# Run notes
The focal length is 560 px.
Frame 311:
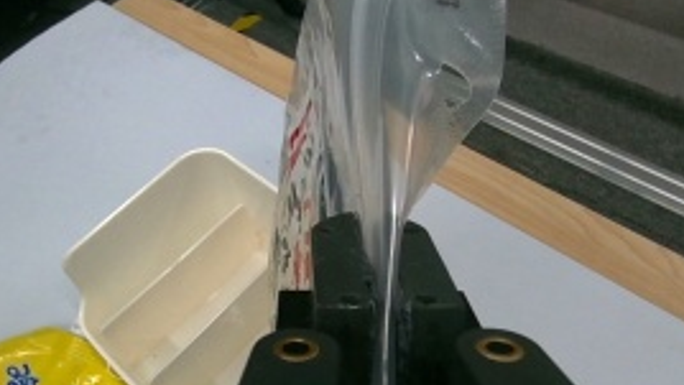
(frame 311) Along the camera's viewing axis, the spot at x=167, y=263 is 0.39 m out.
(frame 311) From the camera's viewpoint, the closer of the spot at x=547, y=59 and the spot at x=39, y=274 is the spot at x=39, y=274.
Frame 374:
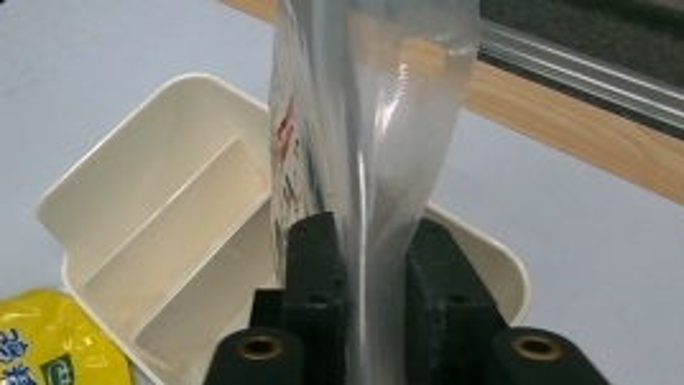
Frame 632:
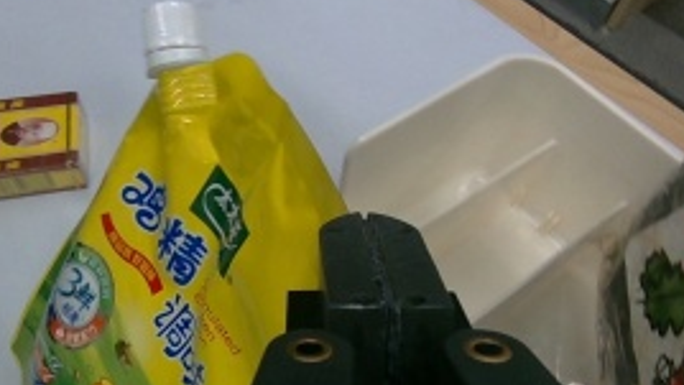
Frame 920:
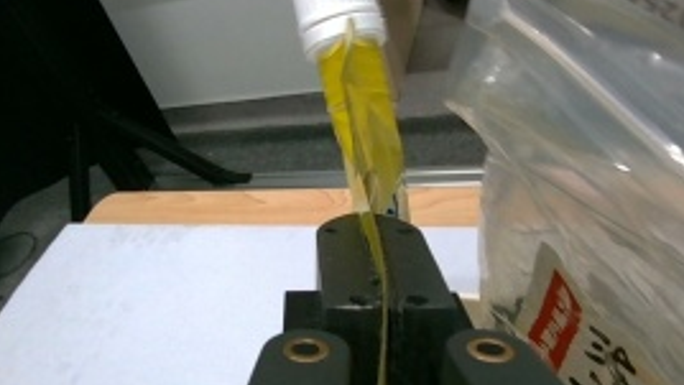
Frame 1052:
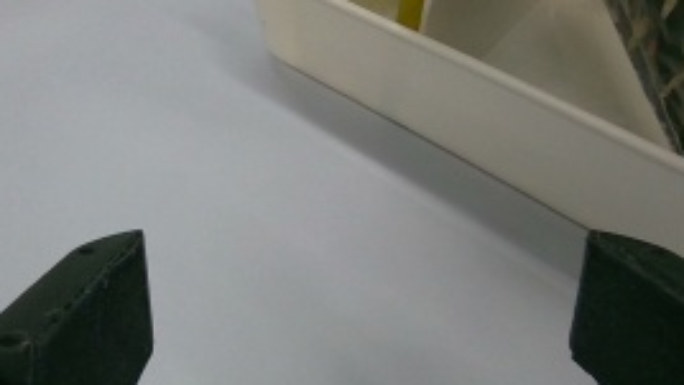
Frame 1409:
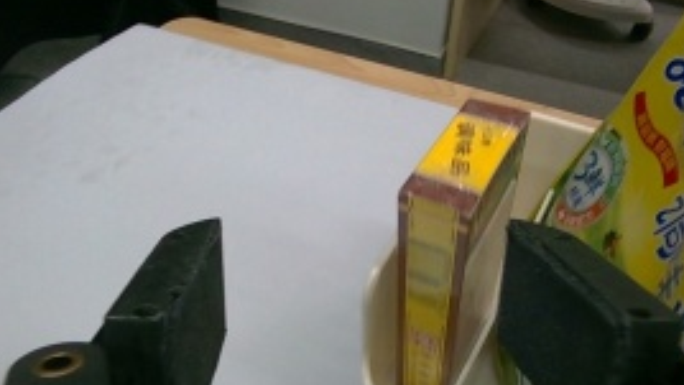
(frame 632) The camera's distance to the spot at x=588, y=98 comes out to 0.28 m.
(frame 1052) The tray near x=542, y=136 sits 0.17 m from the camera.
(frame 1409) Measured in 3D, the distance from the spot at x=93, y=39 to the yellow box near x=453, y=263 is 1.59 m.
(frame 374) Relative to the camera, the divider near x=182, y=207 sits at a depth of 0.32 m.
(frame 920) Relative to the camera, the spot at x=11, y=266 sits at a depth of 1.51 m.
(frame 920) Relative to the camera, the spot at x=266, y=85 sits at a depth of 1.61 m.
